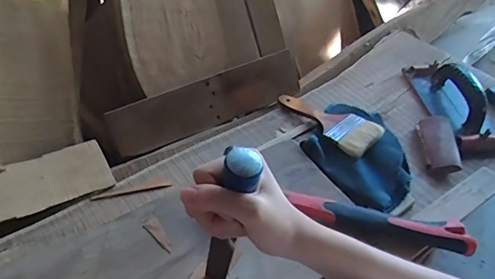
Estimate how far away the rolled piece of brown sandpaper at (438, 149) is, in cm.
64.9
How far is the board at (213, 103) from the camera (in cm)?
71.5
